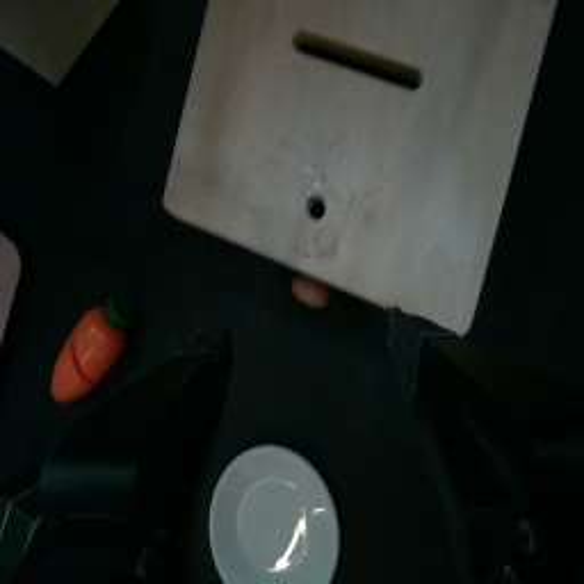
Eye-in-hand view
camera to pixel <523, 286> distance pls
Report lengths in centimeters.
23.7 cm, roughly.
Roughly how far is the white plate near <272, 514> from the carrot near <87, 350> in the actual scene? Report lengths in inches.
It comes to 6.4 in.
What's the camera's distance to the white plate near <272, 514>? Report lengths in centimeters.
Somewhere near 26.3 cm.
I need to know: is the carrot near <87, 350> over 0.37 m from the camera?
No.
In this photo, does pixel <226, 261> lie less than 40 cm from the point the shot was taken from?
Yes.
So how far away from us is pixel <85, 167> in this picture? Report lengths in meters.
Roughly 0.294 m from the viewpoint.
